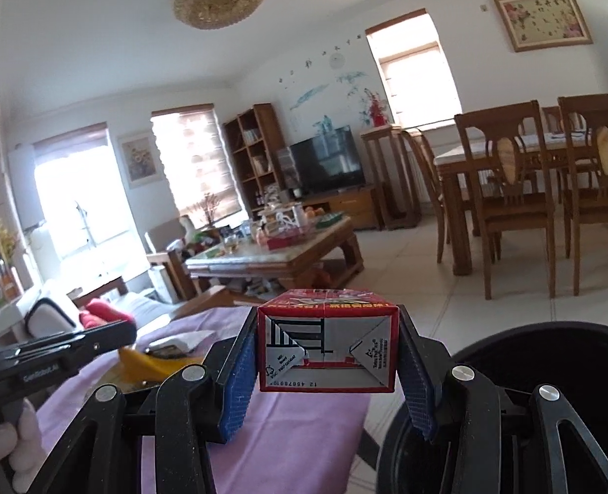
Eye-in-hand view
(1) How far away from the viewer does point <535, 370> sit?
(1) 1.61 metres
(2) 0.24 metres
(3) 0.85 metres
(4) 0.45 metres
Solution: 2
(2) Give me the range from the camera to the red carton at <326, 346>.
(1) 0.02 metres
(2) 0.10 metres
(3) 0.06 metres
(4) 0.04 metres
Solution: 2
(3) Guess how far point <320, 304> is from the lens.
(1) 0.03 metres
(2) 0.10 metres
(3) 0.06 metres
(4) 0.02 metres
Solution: 2
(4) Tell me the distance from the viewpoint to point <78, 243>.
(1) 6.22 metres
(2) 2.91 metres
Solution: 2
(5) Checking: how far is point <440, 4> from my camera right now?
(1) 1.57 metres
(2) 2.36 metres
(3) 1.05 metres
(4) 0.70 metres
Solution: 2
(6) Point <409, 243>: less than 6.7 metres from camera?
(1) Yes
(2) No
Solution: 1
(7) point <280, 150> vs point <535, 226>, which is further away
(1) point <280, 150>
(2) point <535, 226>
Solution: 1
